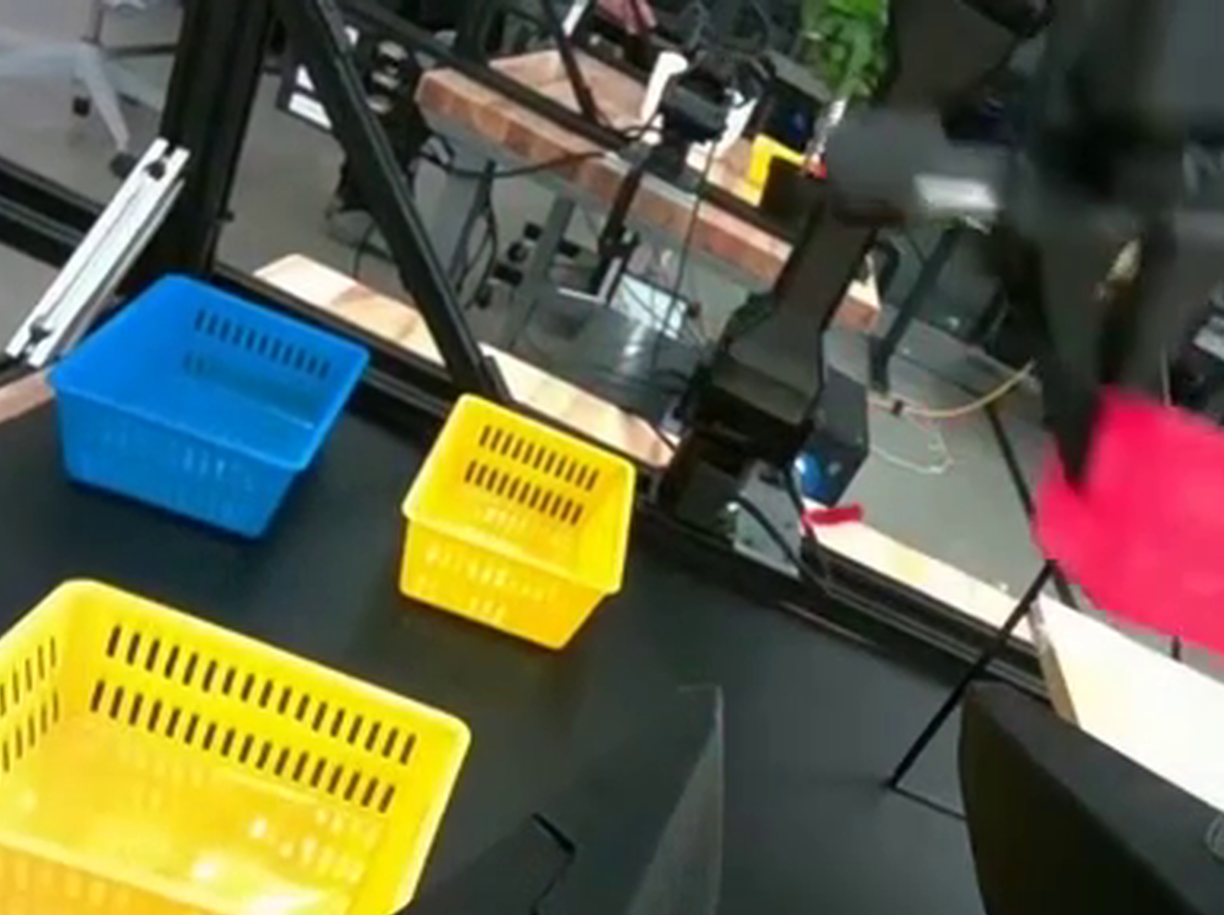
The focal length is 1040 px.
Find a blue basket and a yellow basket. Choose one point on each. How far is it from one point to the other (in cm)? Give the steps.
Blue basket: at (208, 382), depth ≈ 59.8 cm
Yellow basket: at (516, 506), depth ≈ 65.1 cm
Difference across the image ≈ 18.0 cm
Depth difference = 65.1 − 59.8 = 5.3 cm
Straight-line distance = √(difference across the image² + depth difference²) = √(18.0² + 5.3²) = 18.8 cm
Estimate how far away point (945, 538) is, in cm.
315.4
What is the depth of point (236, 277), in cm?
68.6
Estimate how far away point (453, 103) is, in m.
1.557
